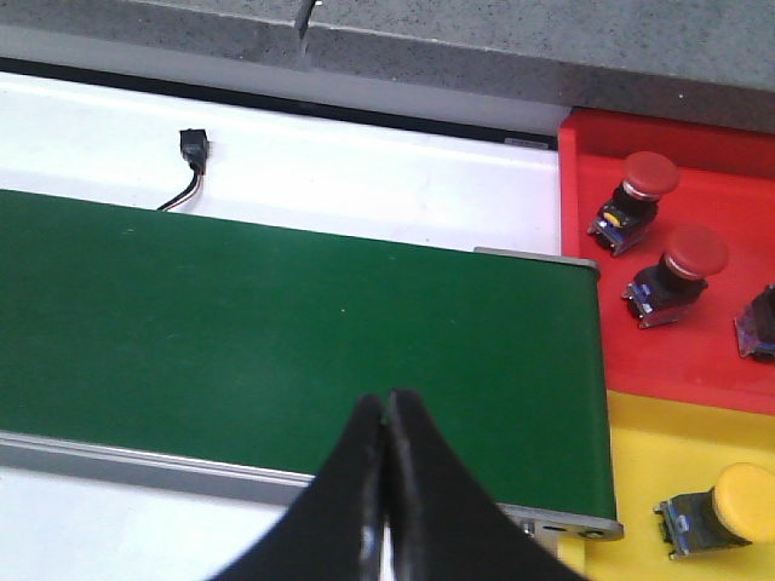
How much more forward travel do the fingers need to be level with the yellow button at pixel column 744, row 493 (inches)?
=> 5.4 in.
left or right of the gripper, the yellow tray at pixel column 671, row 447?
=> Right.
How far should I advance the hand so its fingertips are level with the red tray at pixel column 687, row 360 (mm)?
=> 268 mm.
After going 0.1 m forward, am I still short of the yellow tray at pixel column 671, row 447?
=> Yep.
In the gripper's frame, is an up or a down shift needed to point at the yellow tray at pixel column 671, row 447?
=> Down.
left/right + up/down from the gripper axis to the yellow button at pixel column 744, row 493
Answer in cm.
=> Right by 16.9 cm, down by 12.8 cm.
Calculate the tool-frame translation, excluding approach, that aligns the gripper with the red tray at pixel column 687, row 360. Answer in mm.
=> Right by 202 mm, down by 126 mm.
